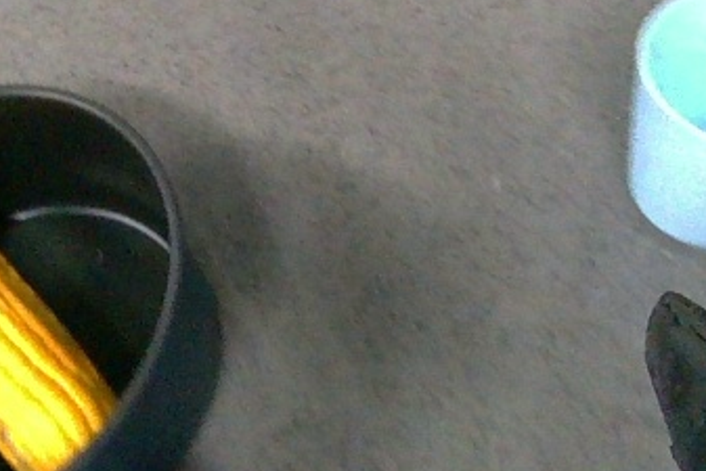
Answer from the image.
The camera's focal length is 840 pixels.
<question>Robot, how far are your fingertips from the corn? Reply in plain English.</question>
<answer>22.6 cm in a straight line.</answer>
